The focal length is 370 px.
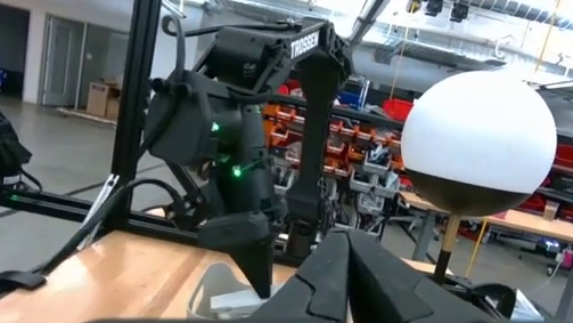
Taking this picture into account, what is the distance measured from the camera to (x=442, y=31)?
170.04 inches

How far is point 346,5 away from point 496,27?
5.842 ft

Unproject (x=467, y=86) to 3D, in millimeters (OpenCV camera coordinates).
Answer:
(229, -95, 455)

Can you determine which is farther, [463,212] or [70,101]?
[70,101]

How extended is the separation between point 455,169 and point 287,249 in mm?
388

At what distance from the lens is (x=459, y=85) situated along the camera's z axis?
461 millimetres

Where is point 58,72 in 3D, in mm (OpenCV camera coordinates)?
(-3128, -1214, 5313)

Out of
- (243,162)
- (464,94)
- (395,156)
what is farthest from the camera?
(395,156)

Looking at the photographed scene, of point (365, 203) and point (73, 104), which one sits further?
point (73, 104)

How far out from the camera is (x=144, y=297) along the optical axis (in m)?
0.51

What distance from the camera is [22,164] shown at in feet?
2.43

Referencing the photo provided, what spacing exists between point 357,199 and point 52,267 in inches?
73.51

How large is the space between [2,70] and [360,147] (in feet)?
17.23

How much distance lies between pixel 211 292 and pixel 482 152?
14.63 inches

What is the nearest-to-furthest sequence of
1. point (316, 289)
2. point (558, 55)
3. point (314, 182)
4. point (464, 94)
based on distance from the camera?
point (316, 289) < point (464, 94) < point (314, 182) < point (558, 55)

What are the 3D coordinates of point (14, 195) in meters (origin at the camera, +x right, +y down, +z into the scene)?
(-0.519, 0.067, 0.729)

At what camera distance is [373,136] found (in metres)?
2.19

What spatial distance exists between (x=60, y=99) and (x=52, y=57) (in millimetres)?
561

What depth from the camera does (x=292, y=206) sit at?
2.304ft

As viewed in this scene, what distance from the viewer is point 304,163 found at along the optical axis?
2.217ft

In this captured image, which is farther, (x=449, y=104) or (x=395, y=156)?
(x=395, y=156)

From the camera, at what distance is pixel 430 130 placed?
0.46 metres

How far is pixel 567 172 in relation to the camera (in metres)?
3.39
